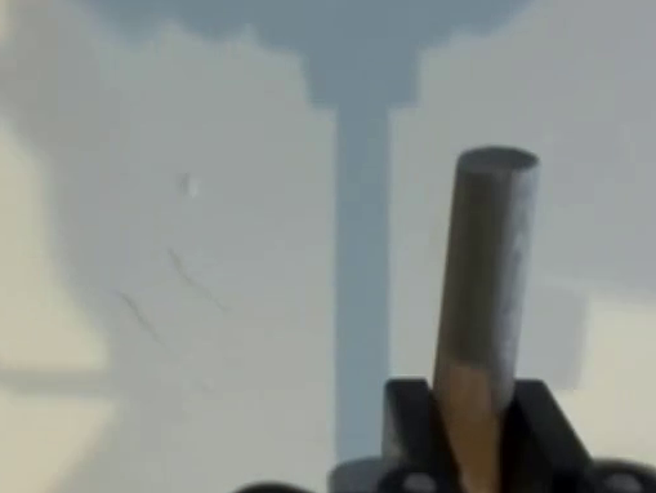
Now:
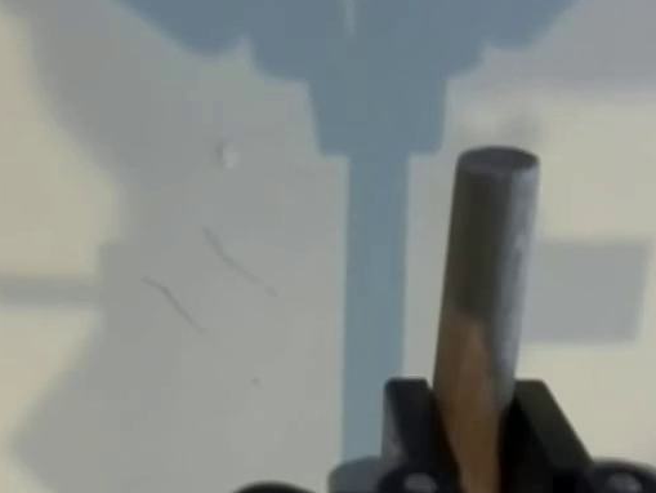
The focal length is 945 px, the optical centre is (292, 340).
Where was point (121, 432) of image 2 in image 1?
[87, 437]
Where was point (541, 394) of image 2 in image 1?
on the gripper
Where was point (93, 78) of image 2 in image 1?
[89, 113]
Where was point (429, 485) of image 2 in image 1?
on the gripper
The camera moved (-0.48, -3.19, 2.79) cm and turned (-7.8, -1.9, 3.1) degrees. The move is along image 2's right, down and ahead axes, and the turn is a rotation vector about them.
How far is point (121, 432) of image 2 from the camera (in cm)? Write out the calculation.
Match in image 1: (87, 437)
Lens distortion: small
Without the rotation = (87, 437) rotated by (7.8, 1.9, -3.1) degrees = (123, 318)
Shift in y = 318 - 432 = -114 px
Pixels from centre = 318 - 340 = -22 px
Depth = (focal length * move down - pixels from centre * move ahead) / shift = (945 * (-3.19) - (-22) * 2.79) / (-114) = (-3014.55 - (-61.38)) / (-114) = -2953.17 / (-114) = 25.9 cm
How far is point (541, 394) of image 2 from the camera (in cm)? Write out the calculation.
Match in image 1: it moves with the camera, so can't triangulate
Depth ≈ 16.0 cm
